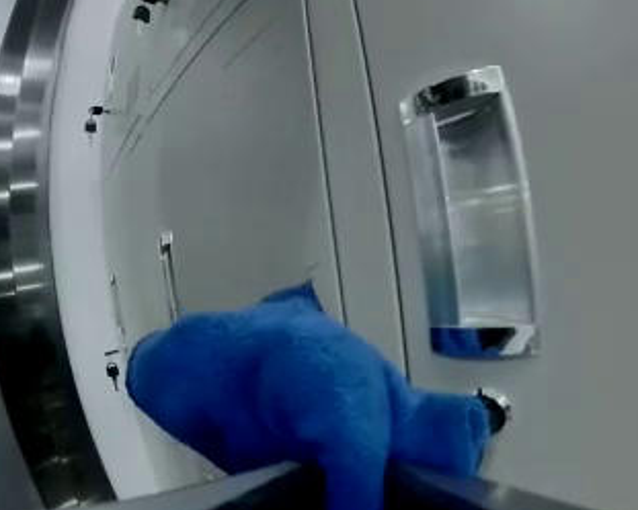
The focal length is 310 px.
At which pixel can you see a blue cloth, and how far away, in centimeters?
(302,402), 9.1 centimeters

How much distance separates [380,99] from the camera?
13.4 centimetres

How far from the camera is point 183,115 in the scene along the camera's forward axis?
0.912 ft

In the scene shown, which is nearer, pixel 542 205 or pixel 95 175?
pixel 542 205

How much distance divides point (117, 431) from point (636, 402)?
72.1cm

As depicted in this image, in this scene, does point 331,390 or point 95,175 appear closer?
point 331,390

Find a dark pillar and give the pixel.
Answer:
(33, 199)

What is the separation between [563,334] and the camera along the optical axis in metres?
0.084

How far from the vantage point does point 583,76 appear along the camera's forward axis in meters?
0.078

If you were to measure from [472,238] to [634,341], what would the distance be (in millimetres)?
67

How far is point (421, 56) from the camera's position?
0.391ft

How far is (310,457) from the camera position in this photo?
8.5 centimetres

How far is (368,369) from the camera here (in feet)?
0.313

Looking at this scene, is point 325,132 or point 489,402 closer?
point 489,402

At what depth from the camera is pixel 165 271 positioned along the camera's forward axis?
1.054ft

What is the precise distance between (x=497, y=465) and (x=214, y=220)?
23.8 centimetres

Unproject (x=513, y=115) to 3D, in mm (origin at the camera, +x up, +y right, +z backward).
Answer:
(52, 67, -96)

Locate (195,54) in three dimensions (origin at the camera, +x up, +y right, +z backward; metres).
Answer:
(0.188, -0.115, -0.265)

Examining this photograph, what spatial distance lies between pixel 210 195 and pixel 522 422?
0.247m
